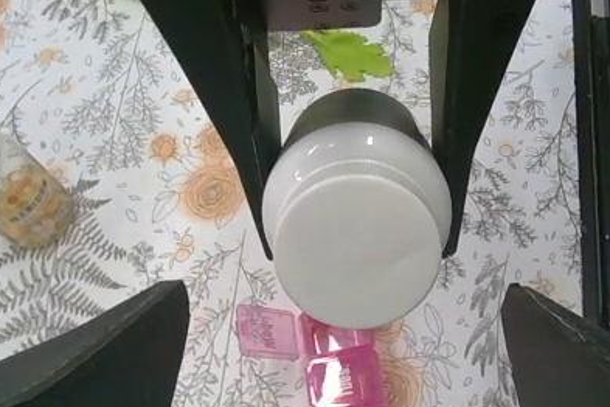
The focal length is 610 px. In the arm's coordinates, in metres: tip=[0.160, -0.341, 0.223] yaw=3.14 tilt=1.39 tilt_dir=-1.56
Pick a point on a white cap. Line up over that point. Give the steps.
White cap: at (357, 210)
Where the gripper would land: (345, 298)
Offset right in the picture ≈ 0.006 m
Offset up in the picture ≈ 0.011 m
Picture right, in the arm's axes = (cos(yaw), sin(yaw)) = (cos(3.14), sin(3.14)) = (-1.000, 0.002)
Picture up, in the arm's axes = (-sin(yaw), cos(yaw)) = (-0.002, -1.000)
Move = offset right × picture right + offset up × picture up = 0.006 × (-1.000, 0.002) + 0.011 × (-0.002, -1.000) = (-0.006, -0.011) m
New position = tip + move = (0.160, -0.341) + (-0.006, -0.011) = (0.154, -0.352) m
Distance to move = √((-0.006)² + (-0.011)²) = 0.013 m
Lined up before the move (within 0.02 m)? 0.013 < 0.02, so yes
